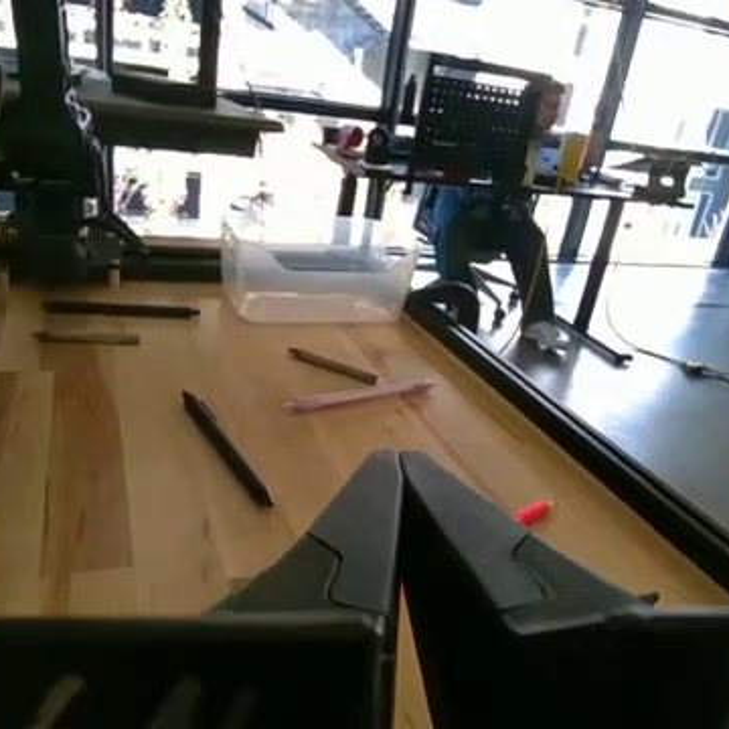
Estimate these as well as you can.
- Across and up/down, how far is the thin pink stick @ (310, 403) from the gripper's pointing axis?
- Shift 3.5 centimetres to the left and 15.1 centimetres down.
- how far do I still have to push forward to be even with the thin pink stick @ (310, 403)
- Approximately 37.2 centimetres.
